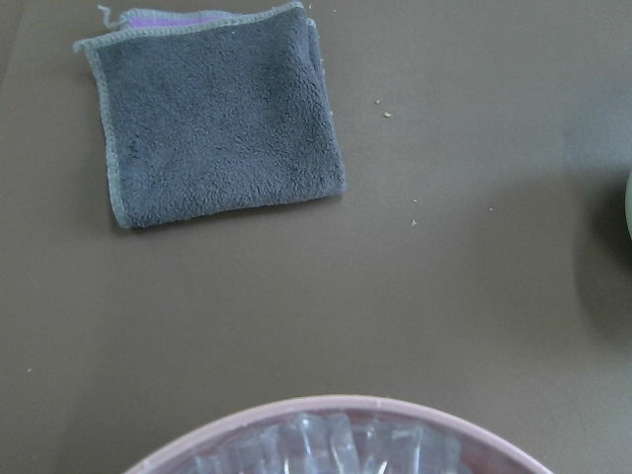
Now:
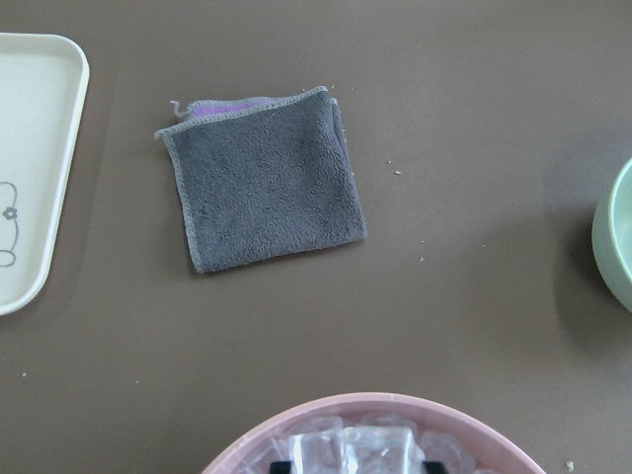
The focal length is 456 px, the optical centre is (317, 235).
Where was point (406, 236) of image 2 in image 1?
[395, 193]
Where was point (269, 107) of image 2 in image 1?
[227, 23]
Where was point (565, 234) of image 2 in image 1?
[588, 200]
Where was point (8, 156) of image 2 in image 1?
out of view
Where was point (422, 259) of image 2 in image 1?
[414, 222]
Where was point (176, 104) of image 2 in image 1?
[106, 11]
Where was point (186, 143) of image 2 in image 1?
[116, 61]
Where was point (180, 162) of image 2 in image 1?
[107, 85]
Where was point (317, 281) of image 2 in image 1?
[280, 246]
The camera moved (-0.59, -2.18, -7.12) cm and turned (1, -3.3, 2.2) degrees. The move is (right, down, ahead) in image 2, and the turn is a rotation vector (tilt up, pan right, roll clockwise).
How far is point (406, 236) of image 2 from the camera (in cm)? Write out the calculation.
Match in image 1: (395, 193)
Lens distortion: small
Corrected for the turn = (395, 193) rotated by (-1, 3.3, -2.2) degrees = (421, 197)
Disparity in y = 197 - 236 = -39 px
Pixels from centre = 197 - 235 = -38 px
Depth = (focal length * move down - pixels from centre * move ahead) / disparity = (456 * (-2.18) - (-38) * (-7.12)) / (-39) = (-994.08 - 270.56) / (-39) = -1264.64 / (-39) = 32.4 cm
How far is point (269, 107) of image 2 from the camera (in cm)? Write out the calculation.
Match in image 1: (227, 23)
Lens distortion: small
Corrected for the turn = (227, 23) rotated by (-1, 3.3, -2.2) degrees = (247, 38)
Disparity in y = 38 - 107 = -69 px
Pixels from centre = 38 - 235 = -197 px
Depth = (focal length * move down - pixels from centre * move ahead) / disparity = (456 * (-2.18) - (-197) * (-7.12)) / (-69) = (-994.08 - 1402.64) / (-69) = -2396.72 / (-69) = 34.7 cm
